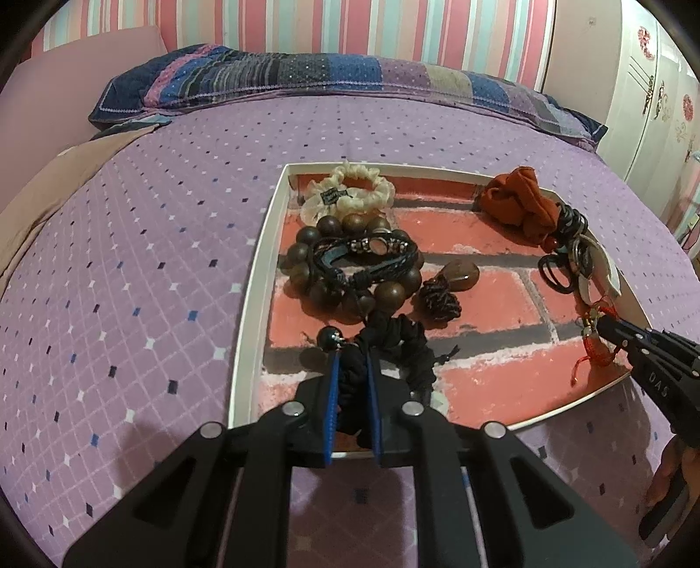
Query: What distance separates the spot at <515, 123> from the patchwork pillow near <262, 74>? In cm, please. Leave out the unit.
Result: 89.8
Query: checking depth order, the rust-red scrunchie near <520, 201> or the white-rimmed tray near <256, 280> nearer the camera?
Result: white-rimmed tray
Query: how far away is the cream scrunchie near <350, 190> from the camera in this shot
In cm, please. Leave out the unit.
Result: 22.3
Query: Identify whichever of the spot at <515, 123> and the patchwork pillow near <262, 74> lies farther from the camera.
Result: spot at <515, 123>
